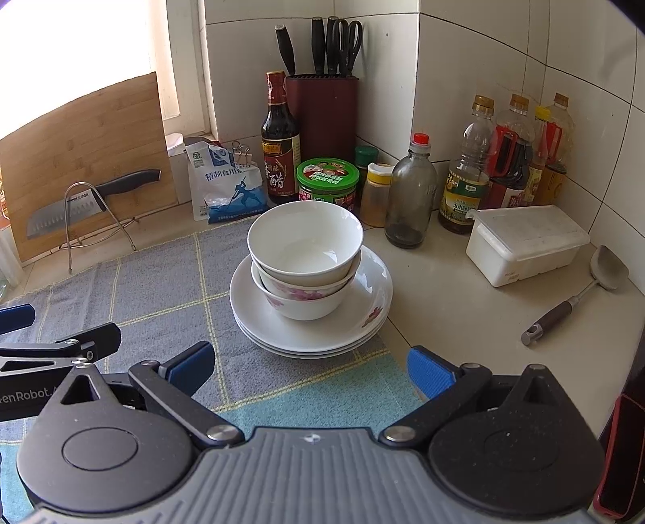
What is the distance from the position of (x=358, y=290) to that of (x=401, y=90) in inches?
12.48

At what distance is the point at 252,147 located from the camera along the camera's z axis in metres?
0.57

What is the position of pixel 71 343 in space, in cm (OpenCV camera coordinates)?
(-12.3, 3.4, 11.4)

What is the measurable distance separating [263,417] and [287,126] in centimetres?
44.0

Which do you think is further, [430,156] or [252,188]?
[252,188]

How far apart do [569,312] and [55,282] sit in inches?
34.91

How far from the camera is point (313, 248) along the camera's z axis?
0.32 metres

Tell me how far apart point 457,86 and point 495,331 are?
376mm

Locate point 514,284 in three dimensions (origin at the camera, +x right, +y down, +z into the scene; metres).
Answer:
(0.311, 0.013, 0.388)

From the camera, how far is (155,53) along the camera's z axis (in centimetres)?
45.8

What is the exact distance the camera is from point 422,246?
458mm

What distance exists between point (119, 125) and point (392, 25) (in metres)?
0.48

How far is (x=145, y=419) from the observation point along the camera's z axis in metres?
0.06

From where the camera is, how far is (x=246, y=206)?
51.0 cm

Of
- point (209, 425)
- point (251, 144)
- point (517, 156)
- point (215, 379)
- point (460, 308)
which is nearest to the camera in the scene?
point (209, 425)

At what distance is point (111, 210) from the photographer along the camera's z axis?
43.0 centimetres

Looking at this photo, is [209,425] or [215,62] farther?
[215,62]

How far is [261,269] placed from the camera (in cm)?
27.5

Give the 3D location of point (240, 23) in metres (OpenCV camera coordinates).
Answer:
(-0.131, -0.461, 0.389)

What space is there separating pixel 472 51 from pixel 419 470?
54.6 cm

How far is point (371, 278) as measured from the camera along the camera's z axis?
36.5 cm

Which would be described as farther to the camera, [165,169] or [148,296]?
[165,169]

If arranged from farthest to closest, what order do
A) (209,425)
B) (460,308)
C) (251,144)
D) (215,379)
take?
(251,144), (460,308), (215,379), (209,425)
